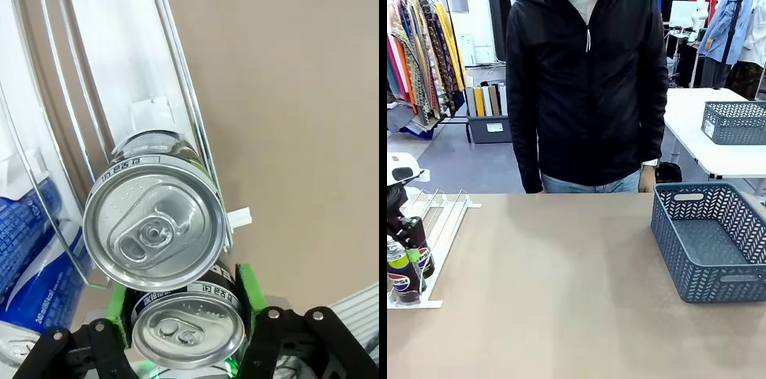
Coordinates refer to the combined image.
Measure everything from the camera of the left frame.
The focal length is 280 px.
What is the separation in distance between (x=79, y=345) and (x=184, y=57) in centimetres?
21.3

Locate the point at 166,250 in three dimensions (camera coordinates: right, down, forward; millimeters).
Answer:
(-8, 23, 105)

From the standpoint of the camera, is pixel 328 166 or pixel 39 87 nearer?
pixel 39 87

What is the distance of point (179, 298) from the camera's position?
11.3 centimetres

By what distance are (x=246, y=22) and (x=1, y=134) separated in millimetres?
235

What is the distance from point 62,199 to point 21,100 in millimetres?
96

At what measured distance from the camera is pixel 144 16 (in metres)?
0.199

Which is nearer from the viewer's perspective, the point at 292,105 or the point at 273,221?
the point at 292,105

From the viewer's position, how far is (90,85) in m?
0.216

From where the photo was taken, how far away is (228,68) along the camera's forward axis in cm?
22.4

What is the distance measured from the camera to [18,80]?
20.3 centimetres

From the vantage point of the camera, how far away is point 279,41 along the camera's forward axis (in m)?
0.219

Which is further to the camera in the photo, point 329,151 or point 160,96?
point 329,151

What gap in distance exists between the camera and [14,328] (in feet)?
0.407

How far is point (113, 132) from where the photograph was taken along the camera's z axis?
22.6cm

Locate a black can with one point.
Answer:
[187, 332]

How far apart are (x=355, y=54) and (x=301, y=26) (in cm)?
6.5

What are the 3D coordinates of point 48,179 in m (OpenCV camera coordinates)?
(-0.122, -0.010, 0.226)
